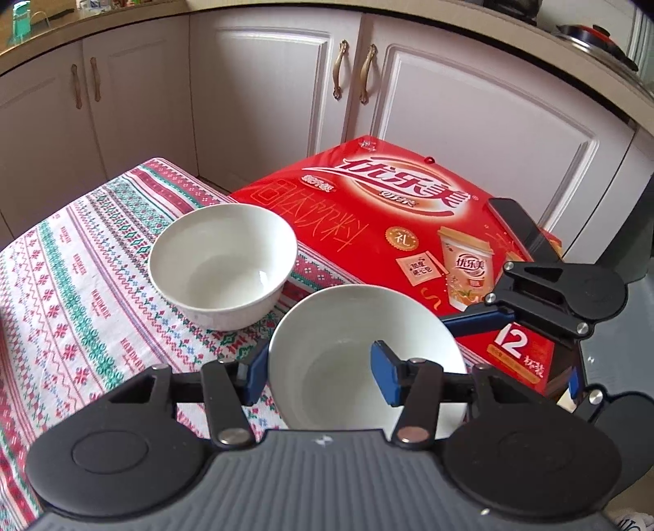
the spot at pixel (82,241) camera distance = 27 cm
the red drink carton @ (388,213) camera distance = 37 cm
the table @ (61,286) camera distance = 22 cm
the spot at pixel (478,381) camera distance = 8 cm
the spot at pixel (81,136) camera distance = 61 cm
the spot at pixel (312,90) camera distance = 63 cm
